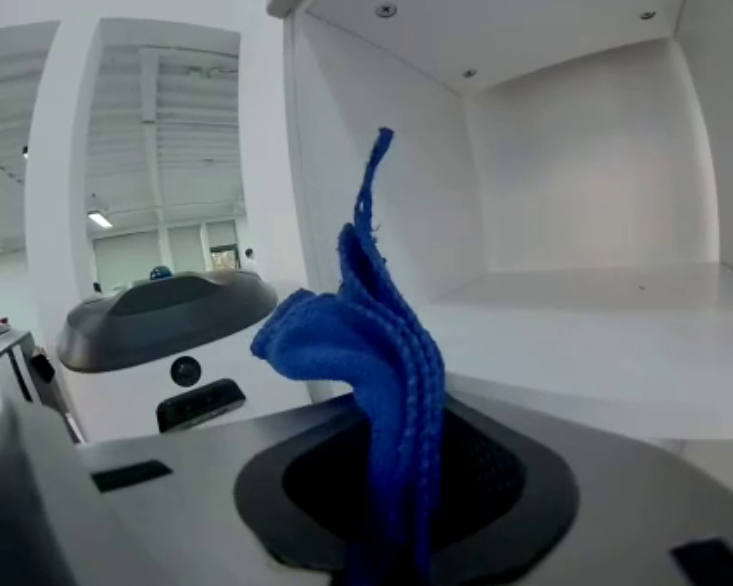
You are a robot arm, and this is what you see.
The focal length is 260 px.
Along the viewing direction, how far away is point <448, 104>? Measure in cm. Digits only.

24.7

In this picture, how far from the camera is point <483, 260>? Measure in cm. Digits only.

30.3

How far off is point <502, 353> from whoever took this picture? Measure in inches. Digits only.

4.3

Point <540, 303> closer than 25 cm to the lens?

Yes

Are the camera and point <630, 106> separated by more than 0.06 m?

Yes

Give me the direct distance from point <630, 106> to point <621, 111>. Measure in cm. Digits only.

1.1

